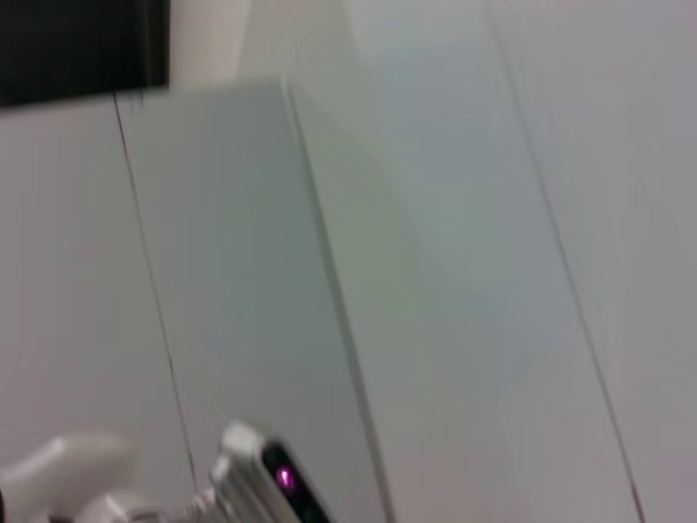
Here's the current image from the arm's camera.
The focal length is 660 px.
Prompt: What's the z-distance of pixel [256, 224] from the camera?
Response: Approx. 141.9 cm.

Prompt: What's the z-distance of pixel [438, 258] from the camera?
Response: Approx. 91.4 cm.

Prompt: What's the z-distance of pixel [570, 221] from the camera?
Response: Approx. 63.2 cm.

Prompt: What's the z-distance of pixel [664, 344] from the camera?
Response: Approx. 55.1 cm.

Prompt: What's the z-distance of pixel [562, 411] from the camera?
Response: Approx. 70.6 cm.

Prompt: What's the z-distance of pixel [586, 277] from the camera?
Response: Approx. 62.6 cm.

